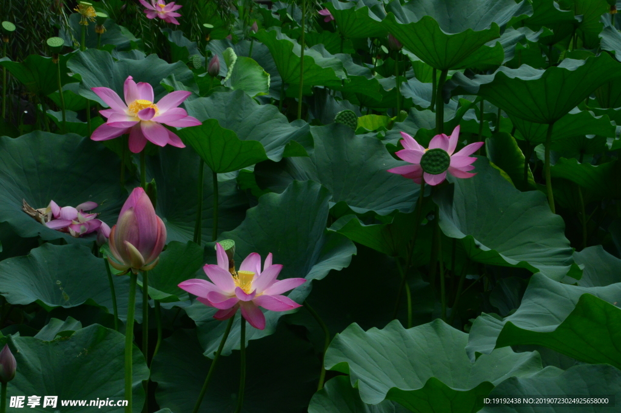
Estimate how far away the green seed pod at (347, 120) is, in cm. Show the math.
Endpoints: (335, 115), (357, 124)
Physical size ≈ 6.0 cm
Size in the image = √((357 − 335)² + (124 − 115)²) = 24 px
Focal length ≈ 1670 px
Distance from the camera = focal length × physical size / size in the image = 1670 × 6.0 / 24 = 417.5 cm
